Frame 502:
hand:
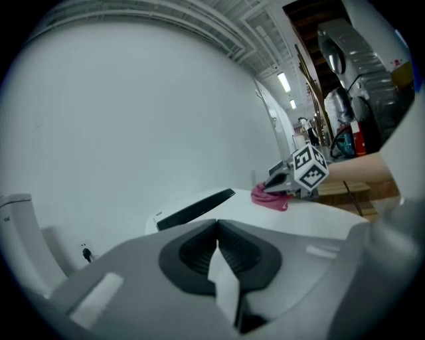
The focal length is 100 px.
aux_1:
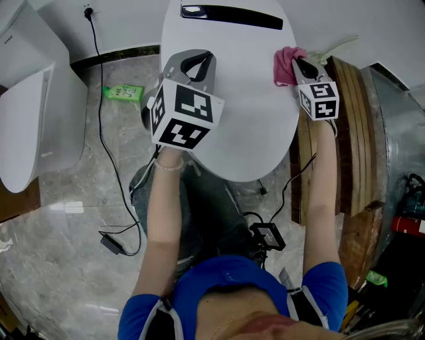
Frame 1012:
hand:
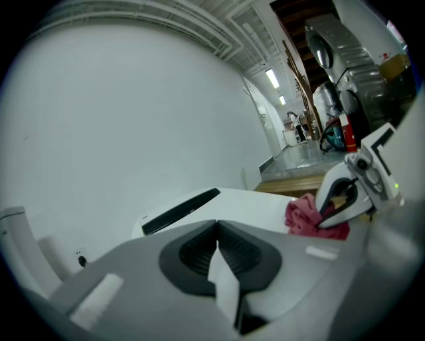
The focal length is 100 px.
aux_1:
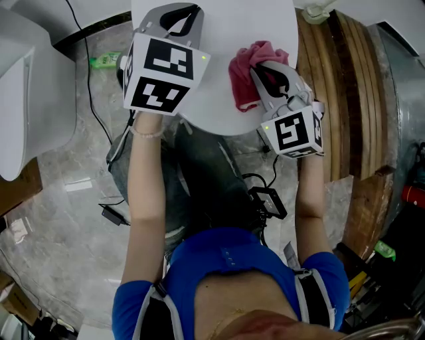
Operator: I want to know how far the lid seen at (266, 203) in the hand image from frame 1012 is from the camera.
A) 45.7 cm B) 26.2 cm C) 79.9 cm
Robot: B
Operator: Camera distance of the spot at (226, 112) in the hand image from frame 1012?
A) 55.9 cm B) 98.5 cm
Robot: B
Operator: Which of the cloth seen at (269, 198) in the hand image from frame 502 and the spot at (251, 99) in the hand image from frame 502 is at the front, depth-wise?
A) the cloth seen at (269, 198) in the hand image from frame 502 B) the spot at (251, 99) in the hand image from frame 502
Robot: A
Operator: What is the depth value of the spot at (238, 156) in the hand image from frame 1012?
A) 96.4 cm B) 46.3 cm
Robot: A
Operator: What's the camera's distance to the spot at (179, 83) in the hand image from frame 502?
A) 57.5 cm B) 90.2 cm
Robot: A
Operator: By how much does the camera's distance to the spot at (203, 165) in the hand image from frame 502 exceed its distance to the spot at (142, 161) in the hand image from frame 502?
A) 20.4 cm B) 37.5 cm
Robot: A
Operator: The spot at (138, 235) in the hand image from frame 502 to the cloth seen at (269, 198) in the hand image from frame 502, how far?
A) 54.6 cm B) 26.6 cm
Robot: A
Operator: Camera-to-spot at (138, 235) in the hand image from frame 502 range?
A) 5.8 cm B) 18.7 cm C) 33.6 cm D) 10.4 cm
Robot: C
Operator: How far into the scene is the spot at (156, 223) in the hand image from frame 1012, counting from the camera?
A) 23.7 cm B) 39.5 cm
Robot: A
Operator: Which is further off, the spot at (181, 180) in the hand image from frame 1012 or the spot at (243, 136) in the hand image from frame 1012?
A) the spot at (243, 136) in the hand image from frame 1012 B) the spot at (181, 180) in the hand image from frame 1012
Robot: A
